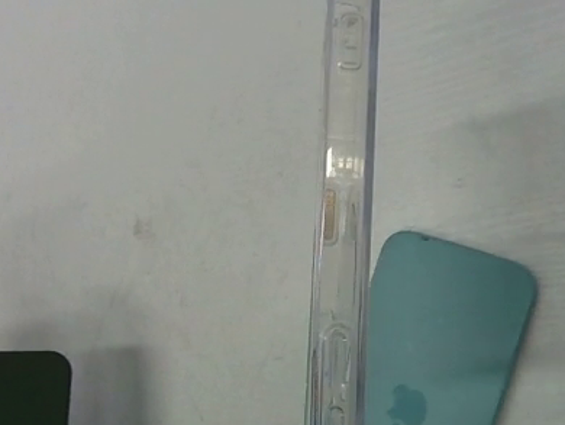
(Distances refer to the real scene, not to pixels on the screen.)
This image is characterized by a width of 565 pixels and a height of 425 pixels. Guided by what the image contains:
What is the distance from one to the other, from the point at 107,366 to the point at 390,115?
0.227 metres

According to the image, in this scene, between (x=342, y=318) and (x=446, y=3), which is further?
(x=446, y=3)

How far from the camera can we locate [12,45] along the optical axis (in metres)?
0.456

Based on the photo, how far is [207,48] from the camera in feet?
1.121

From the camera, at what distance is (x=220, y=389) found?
305 millimetres

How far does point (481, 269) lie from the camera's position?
0.750 feet

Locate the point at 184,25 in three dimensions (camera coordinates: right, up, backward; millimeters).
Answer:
(-59, 114, -355)

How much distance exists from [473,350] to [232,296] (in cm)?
13.4

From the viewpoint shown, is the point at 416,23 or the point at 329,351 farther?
the point at 416,23

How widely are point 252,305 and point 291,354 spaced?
0.034 metres

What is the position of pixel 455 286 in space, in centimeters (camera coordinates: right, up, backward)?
(7.3, -3.1, -23.4)

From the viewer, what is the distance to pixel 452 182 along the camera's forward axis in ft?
0.816

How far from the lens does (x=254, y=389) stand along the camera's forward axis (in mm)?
294

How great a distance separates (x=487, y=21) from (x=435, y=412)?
0.172 m

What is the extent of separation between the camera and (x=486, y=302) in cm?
22.6

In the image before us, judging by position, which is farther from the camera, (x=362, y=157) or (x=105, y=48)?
(x=105, y=48)

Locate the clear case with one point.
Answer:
[345,160]

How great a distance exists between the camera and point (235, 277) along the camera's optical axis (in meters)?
0.309
